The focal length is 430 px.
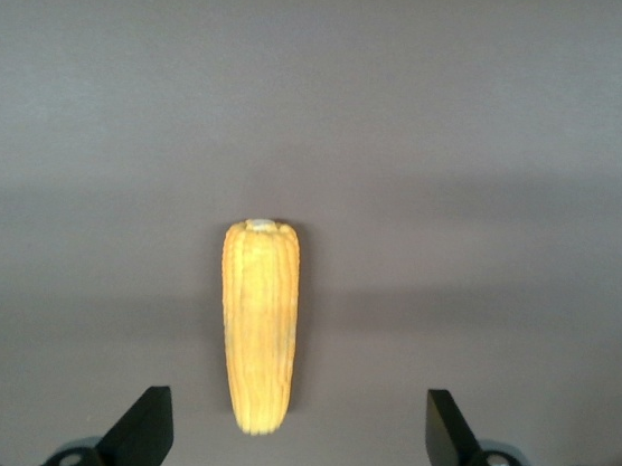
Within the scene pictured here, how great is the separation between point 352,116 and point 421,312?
15.3 cm

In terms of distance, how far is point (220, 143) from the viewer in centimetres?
30.4

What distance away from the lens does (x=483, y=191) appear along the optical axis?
30.4 centimetres

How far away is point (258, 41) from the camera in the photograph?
28.9cm

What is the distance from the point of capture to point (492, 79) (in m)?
0.288

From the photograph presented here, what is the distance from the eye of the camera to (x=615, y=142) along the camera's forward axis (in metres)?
0.293

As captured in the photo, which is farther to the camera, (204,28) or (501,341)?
(501,341)

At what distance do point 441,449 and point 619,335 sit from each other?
0.285 metres

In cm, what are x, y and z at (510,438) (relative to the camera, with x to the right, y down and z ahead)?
(16.6, 17.1, 34.6)

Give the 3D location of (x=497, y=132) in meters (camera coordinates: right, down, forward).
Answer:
(0.130, -0.070, 0.295)

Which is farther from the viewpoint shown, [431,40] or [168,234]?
[168,234]

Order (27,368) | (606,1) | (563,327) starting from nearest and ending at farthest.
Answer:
(606,1) < (563,327) < (27,368)

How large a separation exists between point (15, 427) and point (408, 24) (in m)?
0.431

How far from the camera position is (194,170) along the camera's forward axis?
308 millimetres

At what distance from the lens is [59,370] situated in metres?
0.345

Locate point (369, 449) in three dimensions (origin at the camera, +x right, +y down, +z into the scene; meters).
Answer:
(0.049, 0.180, 0.352)

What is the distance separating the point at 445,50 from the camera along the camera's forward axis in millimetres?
286

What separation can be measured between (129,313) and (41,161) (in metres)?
0.124

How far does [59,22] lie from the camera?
0.957 feet

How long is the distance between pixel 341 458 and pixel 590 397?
20.9 centimetres

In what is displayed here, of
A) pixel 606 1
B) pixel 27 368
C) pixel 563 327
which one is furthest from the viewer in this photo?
pixel 27 368

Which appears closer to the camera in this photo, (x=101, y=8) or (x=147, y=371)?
(x=101, y=8)
